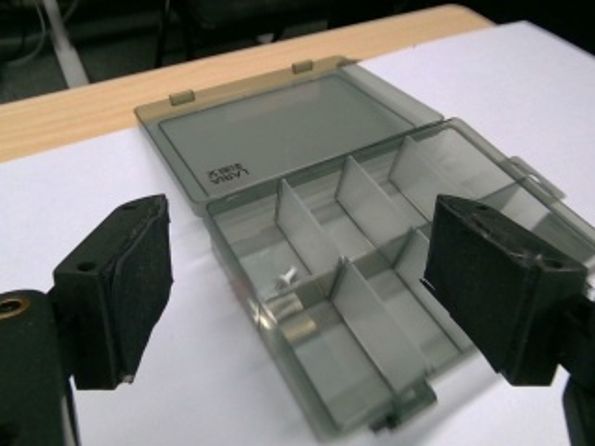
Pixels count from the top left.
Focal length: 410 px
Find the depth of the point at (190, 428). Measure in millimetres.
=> 186 mm
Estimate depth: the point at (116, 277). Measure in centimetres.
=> 7.1 cm
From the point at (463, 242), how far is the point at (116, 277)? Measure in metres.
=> 0.074 m
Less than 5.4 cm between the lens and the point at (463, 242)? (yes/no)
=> No
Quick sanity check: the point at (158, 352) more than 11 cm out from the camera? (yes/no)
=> Yes
